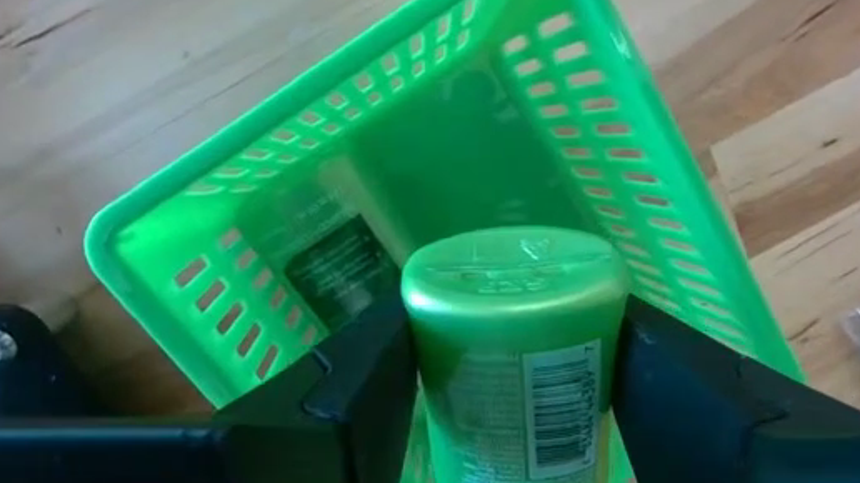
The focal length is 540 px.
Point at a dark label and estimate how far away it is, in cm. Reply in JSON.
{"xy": [335, 258], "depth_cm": 17.0}
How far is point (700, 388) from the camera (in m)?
0.065
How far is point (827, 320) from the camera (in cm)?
21.3
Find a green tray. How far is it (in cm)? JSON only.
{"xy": [417, 169], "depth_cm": 16.8}
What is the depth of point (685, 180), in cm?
12.3
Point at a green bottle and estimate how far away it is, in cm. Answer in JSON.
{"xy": [512, 333], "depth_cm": 7.7}
